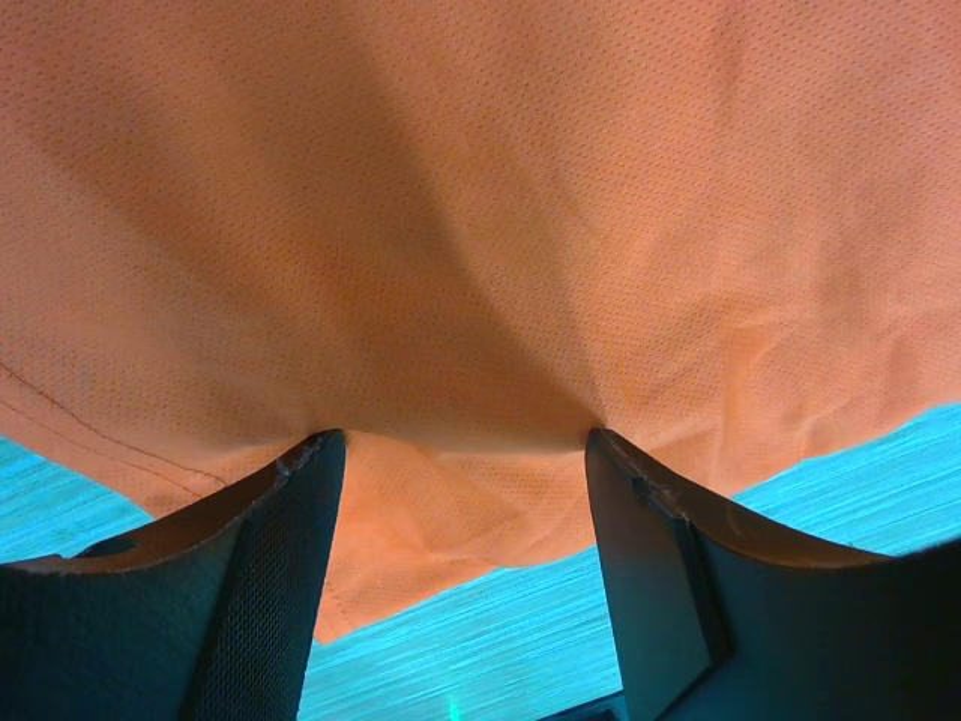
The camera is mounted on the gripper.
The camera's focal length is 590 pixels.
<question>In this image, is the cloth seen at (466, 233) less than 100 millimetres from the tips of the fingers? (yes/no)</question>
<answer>yes</answer>
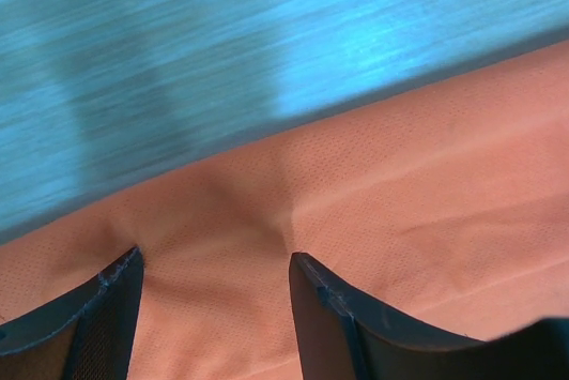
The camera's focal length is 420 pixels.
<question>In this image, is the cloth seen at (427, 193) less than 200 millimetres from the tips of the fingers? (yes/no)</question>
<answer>yes</answer>
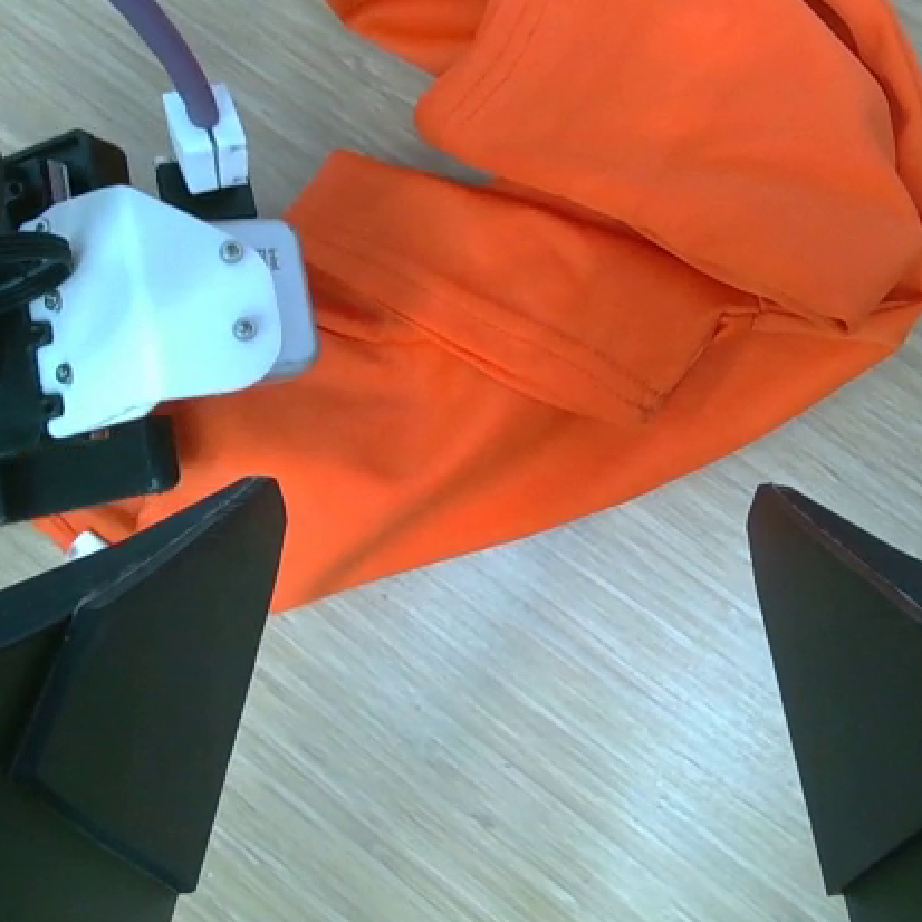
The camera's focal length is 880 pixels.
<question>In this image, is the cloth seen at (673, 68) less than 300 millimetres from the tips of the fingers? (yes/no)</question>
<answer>yes</answer>
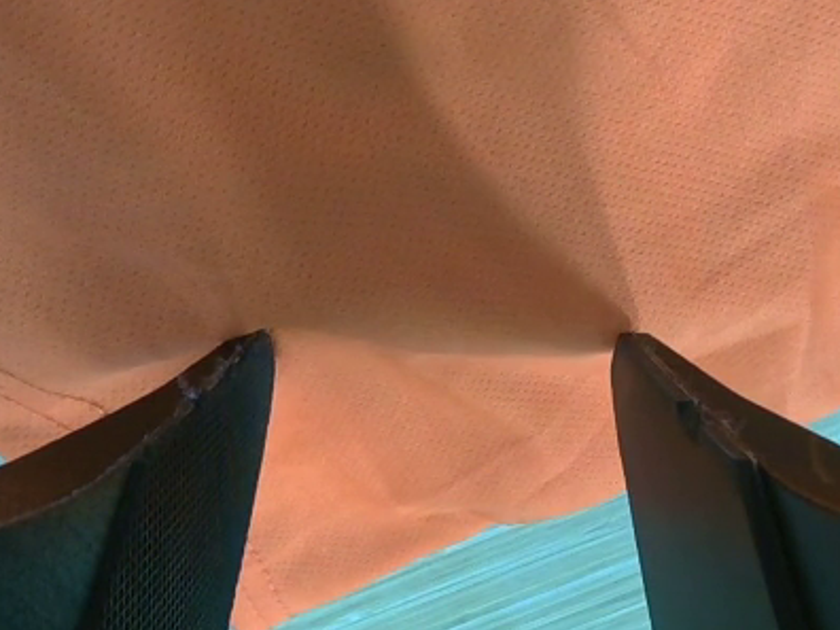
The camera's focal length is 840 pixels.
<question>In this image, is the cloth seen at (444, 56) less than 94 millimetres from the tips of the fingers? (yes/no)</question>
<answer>yes</answer>
